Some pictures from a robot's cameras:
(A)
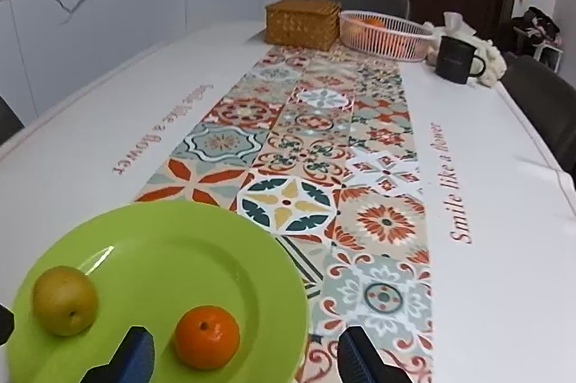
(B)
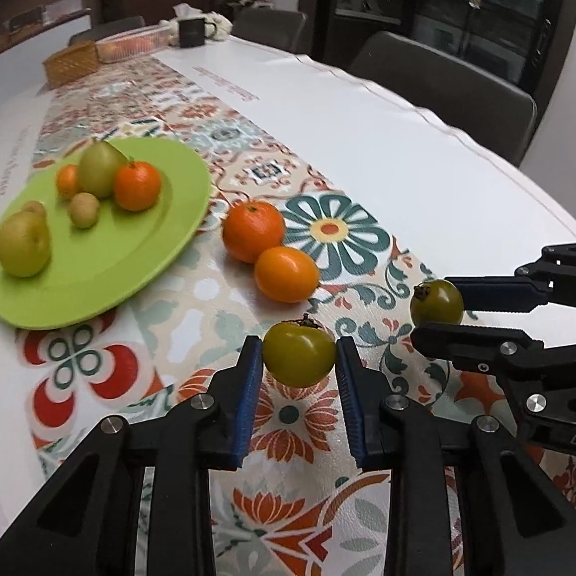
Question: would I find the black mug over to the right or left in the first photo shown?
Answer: right

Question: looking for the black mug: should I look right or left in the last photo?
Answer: left

